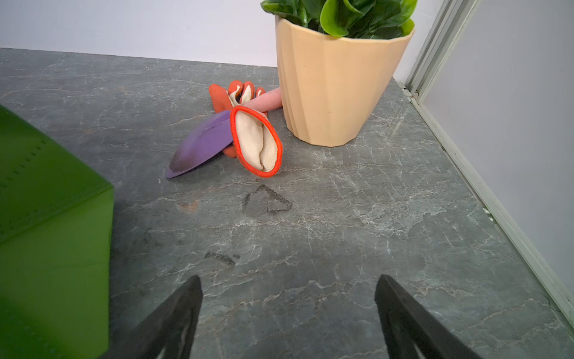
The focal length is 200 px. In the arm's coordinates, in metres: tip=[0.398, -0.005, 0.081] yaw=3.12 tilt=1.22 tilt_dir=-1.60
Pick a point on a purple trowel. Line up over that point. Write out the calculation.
Purple trowel: at (210, 137)
Going straight down, the gripper lands at: (285, 319)
Error right in the image ≈ -0.087 m
Error up in the image ≈ 0.150 m
Image right, in the arm's axes = (cos(yaw), sin(yaw)) = (cos(3.12), sin(3.12)) = (-1.000, 0.022)
Image up, in the arm's axes = (-sin(yaw), cos(yaw)) = (-0.022, -1.000)
Move = error right · image right + error up · image up = -0.087 · (-1.000, 0.022) + 0.150 · (-0.022, -1.000) = (0.084, -0.152) m
Target = tip + move = (0.398, -0.005) + (0.084, -0.152) = (0.482, -0.157) m
Distance to move = √(0.084² + (-0.152)²) = 0.174 m
Lined up already (within 0.02 m)? 0.174 ≥ 0.02, so no
